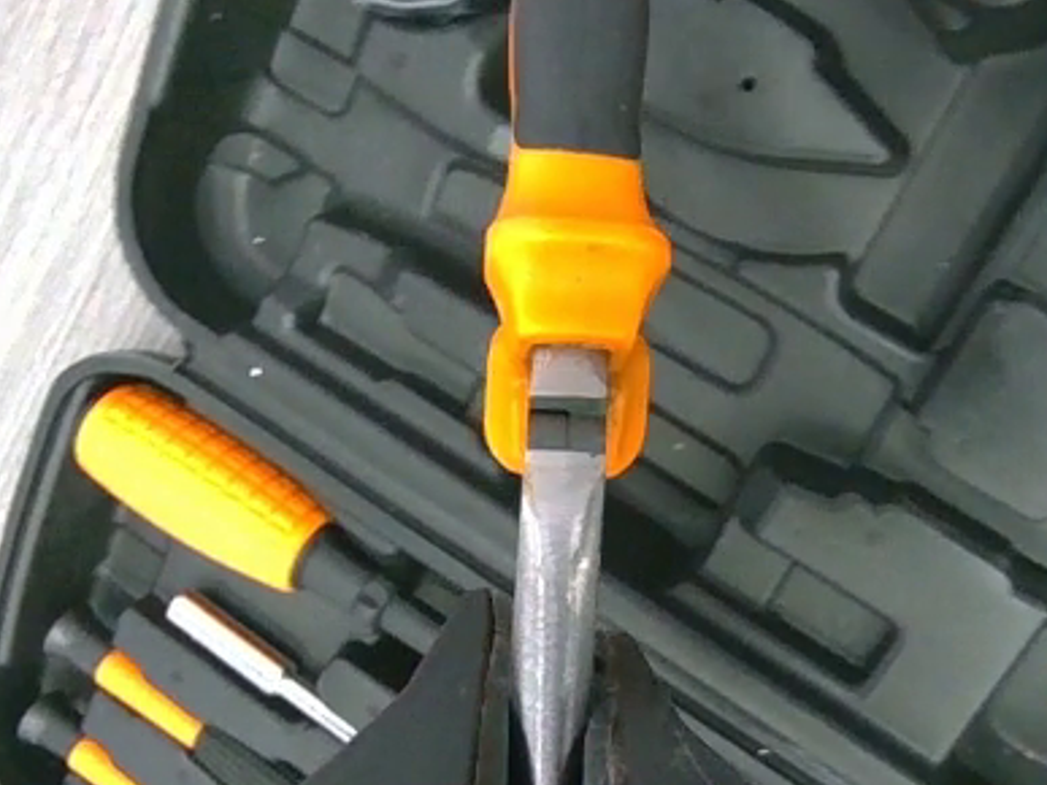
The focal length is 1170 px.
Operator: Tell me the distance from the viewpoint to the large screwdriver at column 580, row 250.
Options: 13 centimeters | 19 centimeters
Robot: 13 centimeters
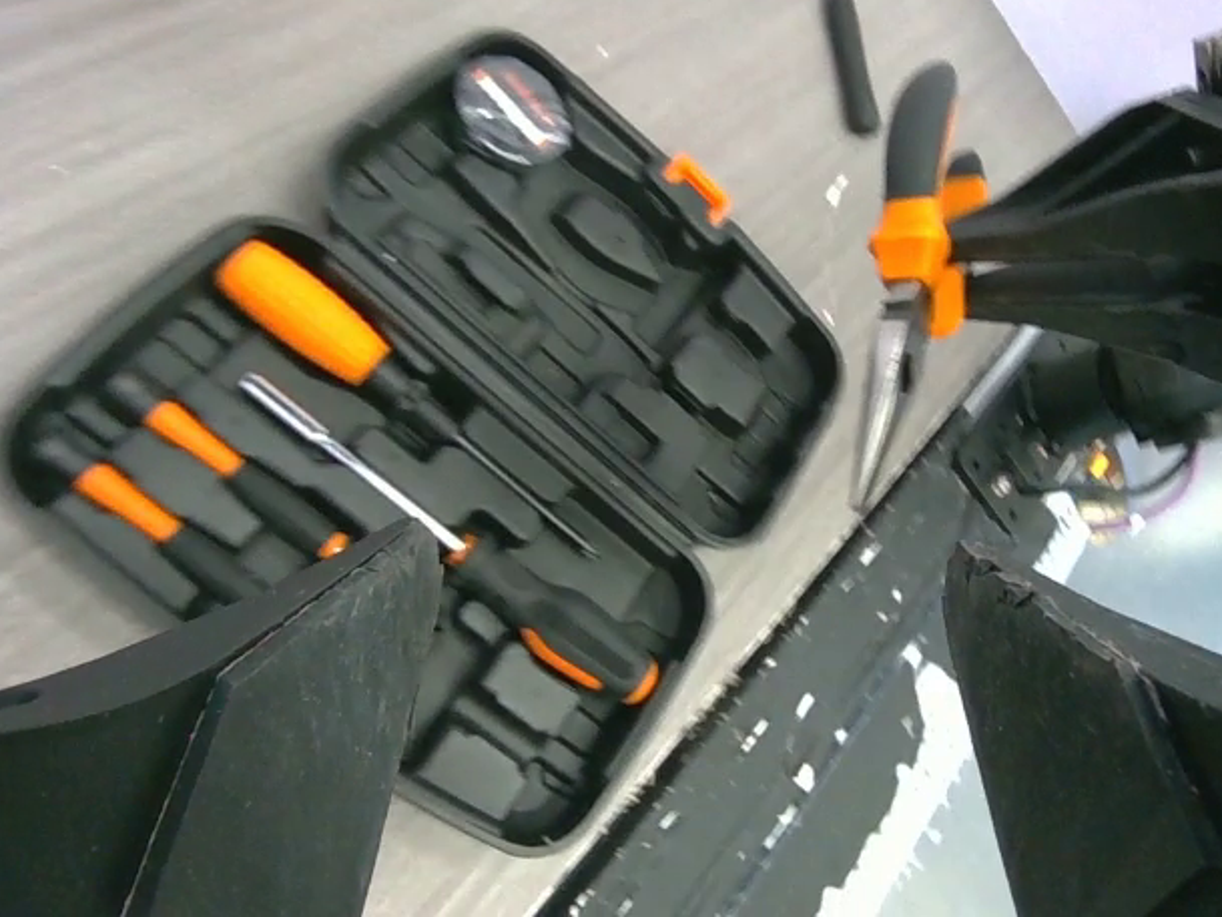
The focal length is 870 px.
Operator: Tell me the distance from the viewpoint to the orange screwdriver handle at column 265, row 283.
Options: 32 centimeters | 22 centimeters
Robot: 32 centimeters
